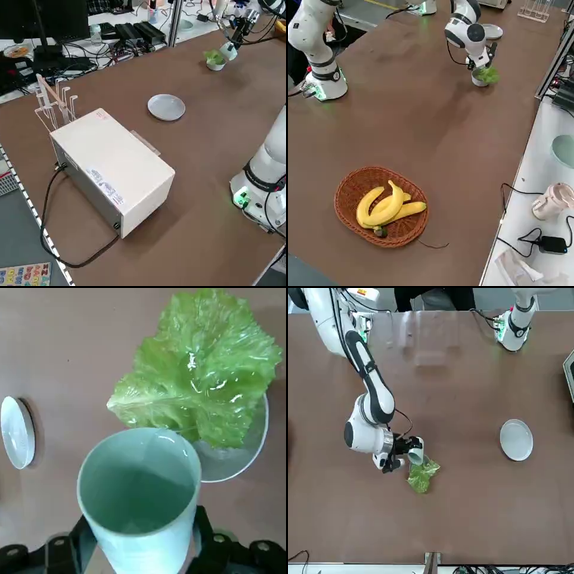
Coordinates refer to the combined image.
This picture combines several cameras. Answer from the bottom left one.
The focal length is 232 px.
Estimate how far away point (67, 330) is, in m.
0.393
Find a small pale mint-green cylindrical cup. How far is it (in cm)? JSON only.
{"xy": [137, 499], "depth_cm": 17.0}
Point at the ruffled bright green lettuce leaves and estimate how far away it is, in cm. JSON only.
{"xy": [200, 392], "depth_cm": 19.0}
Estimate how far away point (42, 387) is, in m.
0.486
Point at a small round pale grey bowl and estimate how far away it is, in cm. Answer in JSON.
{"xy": [236, 461], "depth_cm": 19.0}
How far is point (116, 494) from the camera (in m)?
0.159
